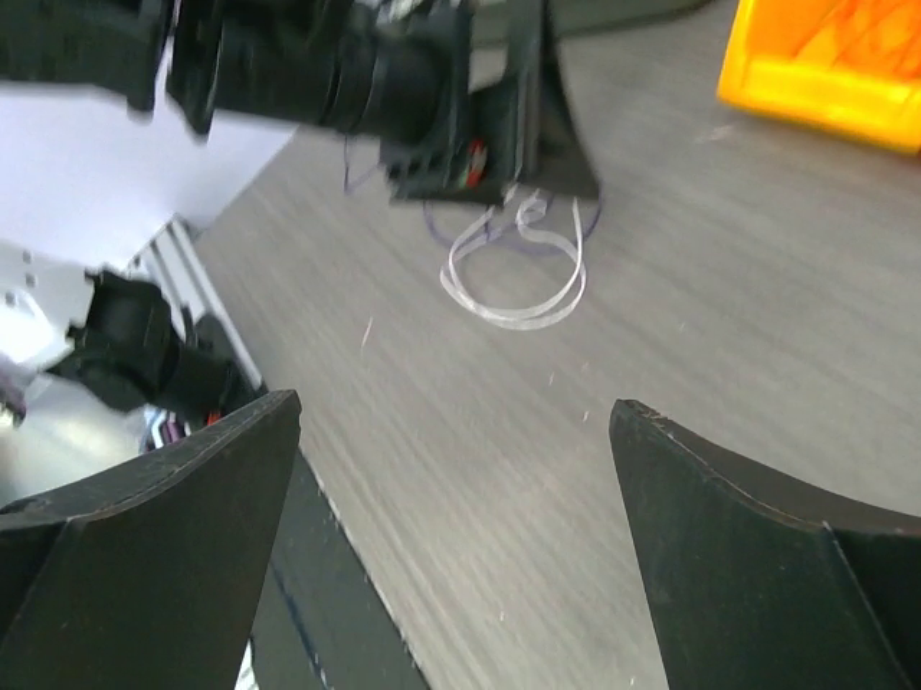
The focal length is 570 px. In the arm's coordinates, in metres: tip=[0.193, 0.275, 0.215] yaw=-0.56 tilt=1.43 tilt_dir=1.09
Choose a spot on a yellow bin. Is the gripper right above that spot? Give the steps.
Yellow bin: pixel (845, 58)
Going straight down, the gripper lands at: (630, 546)
Offset right in the picture ~ 0.181 m
Offset up in the picture ~ 0.278 m
Picture right, in the arm's axes = (cos(yaw), sin(yaw)) = (cos(-0.56), sin(-0.56)) = (0.847, -0.531)
Picture up, in the arm's axes = (-sin(yaw), cos(yaw)) = (0.531, 0.847)
Move = offset right * picture right + offset up * picture up = 0.181 * (0.847, -0.531) + 0.278 * (0.531, 0.847) = (0.301, 0.139) m
New position = tip + move = (0.193, 0.275) + (0.301, 0.139) = (0.494, 0.414) m
Length of the move = sqrt(0.301**2 + 0.139**2) = 0.332 m
Lined up (within 0.02 m)? 0.332 >= 0.02, so no
